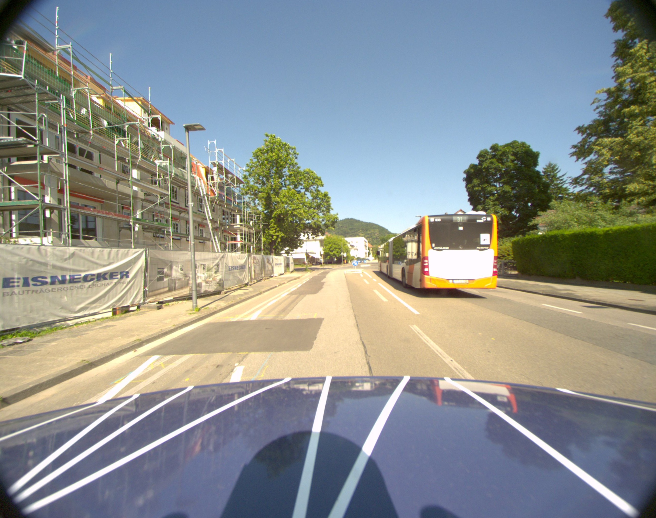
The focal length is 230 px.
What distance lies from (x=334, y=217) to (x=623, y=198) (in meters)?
24.4

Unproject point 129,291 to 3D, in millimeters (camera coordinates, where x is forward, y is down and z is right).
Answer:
(7078, 912, -6124)

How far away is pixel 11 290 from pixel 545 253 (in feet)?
62.4

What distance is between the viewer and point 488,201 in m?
22.6

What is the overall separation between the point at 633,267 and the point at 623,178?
8.70 m

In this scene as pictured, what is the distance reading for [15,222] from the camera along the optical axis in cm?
940

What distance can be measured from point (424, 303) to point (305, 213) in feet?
71.7

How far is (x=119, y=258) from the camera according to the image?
672 cm

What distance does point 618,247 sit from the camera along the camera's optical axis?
873 cm

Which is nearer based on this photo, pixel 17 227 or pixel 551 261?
pixel 17 227

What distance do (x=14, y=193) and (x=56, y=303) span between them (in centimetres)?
846

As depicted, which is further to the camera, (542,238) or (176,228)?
(176,228)

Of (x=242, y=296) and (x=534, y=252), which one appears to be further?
(x=534, y=252)

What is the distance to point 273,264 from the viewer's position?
21211 mm

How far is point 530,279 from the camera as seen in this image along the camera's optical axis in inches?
518

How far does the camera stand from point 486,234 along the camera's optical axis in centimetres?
731

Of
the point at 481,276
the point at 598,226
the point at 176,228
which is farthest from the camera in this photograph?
the point at 176,228

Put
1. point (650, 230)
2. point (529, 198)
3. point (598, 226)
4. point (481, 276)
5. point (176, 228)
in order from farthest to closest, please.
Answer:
point (529, 198) > point (176, 228) > point (598, 226) > point (650, 230) > point (481, 276)

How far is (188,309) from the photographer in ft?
26.9

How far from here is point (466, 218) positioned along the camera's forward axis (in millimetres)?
7466

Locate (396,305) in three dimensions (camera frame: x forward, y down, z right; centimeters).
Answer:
(773, 148, 224)

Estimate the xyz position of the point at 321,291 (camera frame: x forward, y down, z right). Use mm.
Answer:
(12228, 1571, -410)

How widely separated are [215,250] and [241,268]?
43.7 ft
